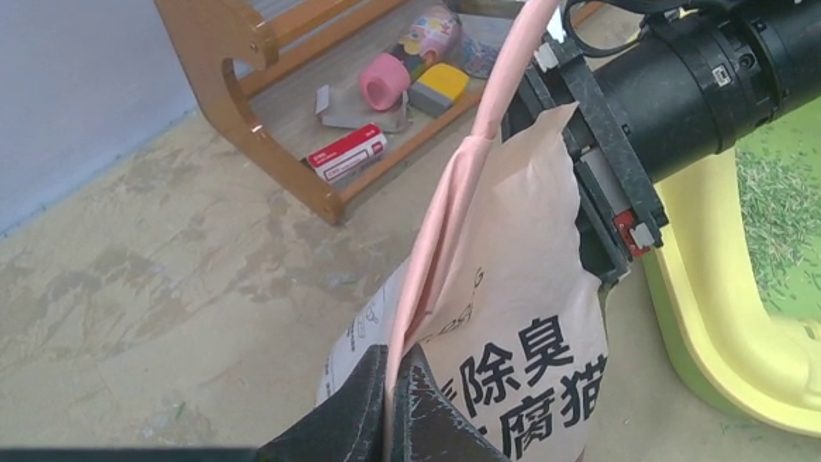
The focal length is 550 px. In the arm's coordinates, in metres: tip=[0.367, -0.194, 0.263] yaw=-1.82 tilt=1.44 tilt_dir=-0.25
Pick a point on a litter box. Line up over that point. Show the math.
Litter box: at (778, 354)
Going straight down, the gripper lands at: (396, 358)
Gap right in the image ≈ 0.202 m
Gap up in the image ≈ 0.066 m
Image right, in the arm's axes = (cos(yaw), sin(yaw)) = (cos(-1.82), sin(-1.82)) = (-0.247, -0.969)
Image up, in the arm's axes = (-sin(yaw), cos(yaw)) = (0.969, -0.247)
Move = gap right × image right + gap up × image up = 0.202 × (-0.247, -0.969) + 0.066 × (0.969, -0.247) = (0.014, -0.212) m
Goal = tip + move = (0.367, -0.194) + (0.014, -0.212) = (0.381, -0.406) m
Length of the move = √(0.014² + (-0.212)²) = 0.212 m
Lined up already (within 0.02 m)? 0.212 ≥ 0.02, so no
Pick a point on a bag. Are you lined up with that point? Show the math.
Bag: at (496, 296)
Going straight down, the gripper lands at: (396, 358)
Gap right in the image ≈ 0.031 m
Gap up in the image ≈ 0.031 m
Image right, in the arm's axes = (cos(yaw), sin(yaw)) = (cos(-1.82), sin(-1.82)) = (-0.247, -0.969)
Image up, in the arm's axes = (-sin(yaw), cos(yaw)) = (0.969, -0.247)
Move = gap right × image right + gap up × image up = 0.031 × (-0.247, -0.969) + 0.031 × (0.969, -0.247) = (0.022, -0.038) m
Goal = tip + move = (0.367, -0.194) + (0.022, -0.038) = (0.389, -0.232) m
Length of the move = √(0.022² + (-0.038)²) = 0.044 m
Lined up (within 0.02 m)? 0.044 ≥ 0.02, so no
